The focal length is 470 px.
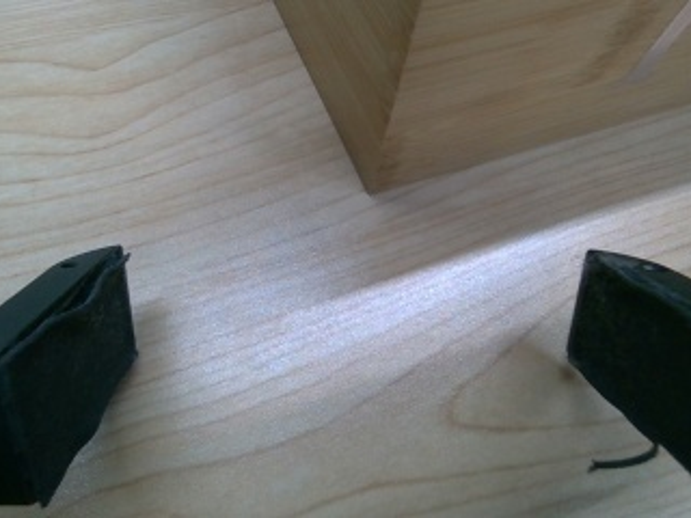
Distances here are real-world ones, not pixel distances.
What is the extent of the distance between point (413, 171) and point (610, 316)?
0.052m

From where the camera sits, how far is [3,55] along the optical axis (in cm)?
12.5

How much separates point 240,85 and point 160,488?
4.03 inches

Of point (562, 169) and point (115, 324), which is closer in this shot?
point (115, 324)

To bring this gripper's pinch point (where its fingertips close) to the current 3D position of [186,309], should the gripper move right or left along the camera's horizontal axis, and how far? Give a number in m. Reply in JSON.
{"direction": "left", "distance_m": 0.034}

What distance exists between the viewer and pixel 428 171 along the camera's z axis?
0.387 feet

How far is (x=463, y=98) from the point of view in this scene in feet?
0.309

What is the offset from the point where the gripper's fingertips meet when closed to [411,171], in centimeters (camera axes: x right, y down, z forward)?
(1.7, -2.9, 0.1)

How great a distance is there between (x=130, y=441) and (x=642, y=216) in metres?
0.129

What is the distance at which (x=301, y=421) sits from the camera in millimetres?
92

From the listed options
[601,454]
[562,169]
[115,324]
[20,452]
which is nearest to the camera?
[20,452]

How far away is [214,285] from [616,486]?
0.090 m

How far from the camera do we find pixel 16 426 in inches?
2.15

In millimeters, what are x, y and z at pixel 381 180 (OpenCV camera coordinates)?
(8, -19, 112)

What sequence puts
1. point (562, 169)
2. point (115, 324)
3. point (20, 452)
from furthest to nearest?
point (562, 169) → point (115, 324) → point (20, 452)

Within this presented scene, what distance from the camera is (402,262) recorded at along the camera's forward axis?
0.110m

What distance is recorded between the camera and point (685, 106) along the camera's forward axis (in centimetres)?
14.1

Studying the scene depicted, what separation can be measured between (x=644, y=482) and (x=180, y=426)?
0.091m

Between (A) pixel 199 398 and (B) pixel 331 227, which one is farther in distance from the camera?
(B) pixel 331 227

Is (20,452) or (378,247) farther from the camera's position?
(378,247)

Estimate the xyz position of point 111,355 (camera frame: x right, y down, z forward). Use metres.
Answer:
(-0.040, 0.016, 0.076)

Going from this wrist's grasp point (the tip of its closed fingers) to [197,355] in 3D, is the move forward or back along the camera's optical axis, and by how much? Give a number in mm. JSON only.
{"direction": "back", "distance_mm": 18}

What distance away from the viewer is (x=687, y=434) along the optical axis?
0.235 feet

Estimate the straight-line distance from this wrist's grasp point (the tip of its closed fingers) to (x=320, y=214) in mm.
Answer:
19

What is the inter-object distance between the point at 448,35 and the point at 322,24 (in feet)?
0.110

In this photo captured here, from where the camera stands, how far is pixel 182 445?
3.45 inches

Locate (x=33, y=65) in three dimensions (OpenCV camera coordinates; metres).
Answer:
(-0.088, -0.055, 0.124)
